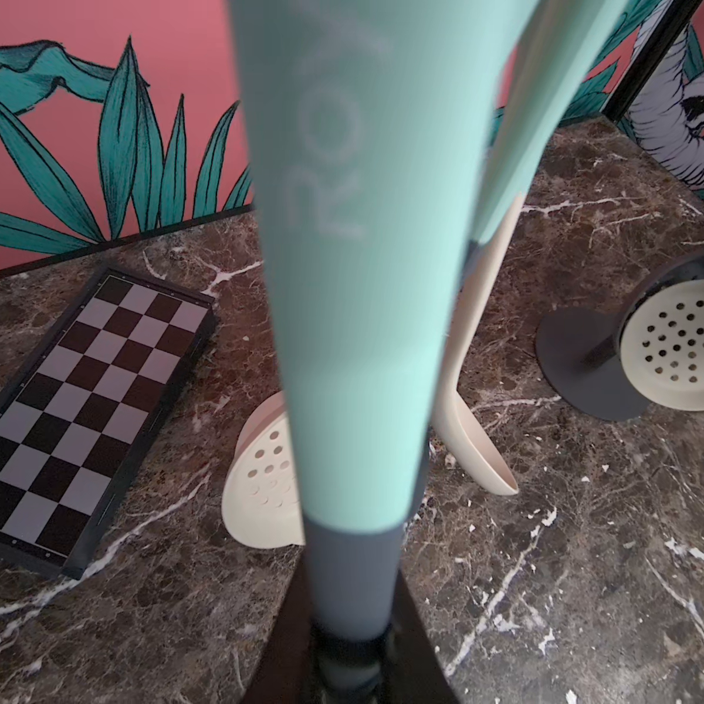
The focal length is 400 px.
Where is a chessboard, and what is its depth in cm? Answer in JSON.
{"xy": [26, 492], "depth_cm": 30.5}
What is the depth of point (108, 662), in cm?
29.0
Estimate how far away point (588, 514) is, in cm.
37.7
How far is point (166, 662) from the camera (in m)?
0.293
